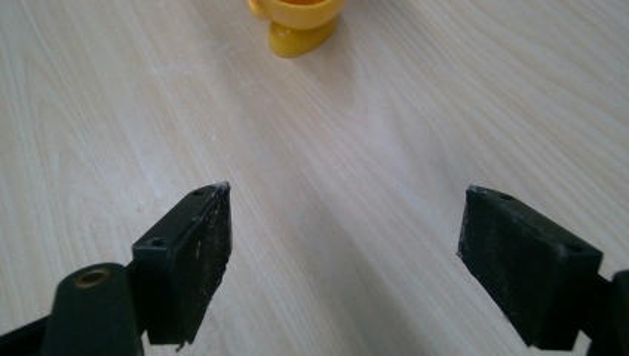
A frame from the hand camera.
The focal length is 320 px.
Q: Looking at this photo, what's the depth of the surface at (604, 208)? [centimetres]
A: 17.3 centimetres
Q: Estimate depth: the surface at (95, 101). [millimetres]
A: 207 millimetres
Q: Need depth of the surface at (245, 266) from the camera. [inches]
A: 6.7 inches
